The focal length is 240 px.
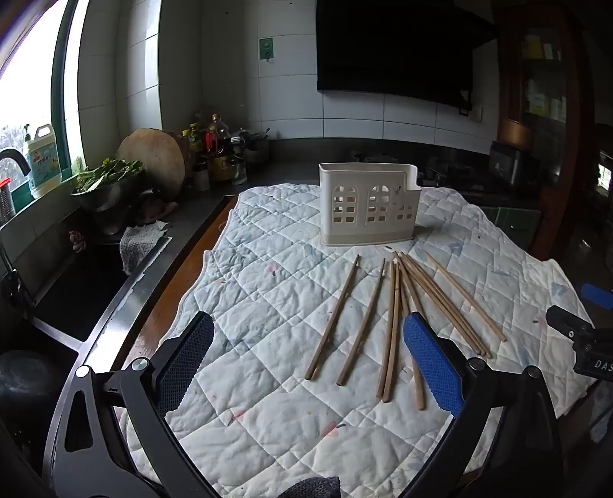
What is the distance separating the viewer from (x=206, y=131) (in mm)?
784

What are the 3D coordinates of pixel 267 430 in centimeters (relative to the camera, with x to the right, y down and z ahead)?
(-3.9, 17.3, 17.2)

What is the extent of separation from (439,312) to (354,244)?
8.05 inches

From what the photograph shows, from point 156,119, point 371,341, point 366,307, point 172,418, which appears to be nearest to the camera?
point 172,418

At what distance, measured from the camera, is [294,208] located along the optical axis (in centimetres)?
59.6

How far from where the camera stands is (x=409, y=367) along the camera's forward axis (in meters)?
0.224

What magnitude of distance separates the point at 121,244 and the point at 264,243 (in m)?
0.431

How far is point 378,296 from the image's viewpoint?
32.3 centimetres

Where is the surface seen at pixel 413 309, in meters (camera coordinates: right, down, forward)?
(0.144, 0.085, 0.296)

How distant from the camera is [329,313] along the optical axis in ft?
0.989

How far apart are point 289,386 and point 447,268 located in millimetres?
327

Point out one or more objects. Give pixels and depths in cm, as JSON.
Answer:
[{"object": "quilted white cloth", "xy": [267, 383], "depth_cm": 21.9}, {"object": "round wooden chopping board", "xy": [153, 157], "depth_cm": 63.6}]

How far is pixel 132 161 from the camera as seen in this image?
1.902 feet

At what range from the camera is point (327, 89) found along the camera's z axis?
96.4 cm

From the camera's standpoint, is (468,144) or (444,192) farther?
(468,144)

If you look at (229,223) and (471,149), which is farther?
(471,149)

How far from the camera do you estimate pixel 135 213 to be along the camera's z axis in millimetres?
617

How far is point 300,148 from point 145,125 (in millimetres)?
781
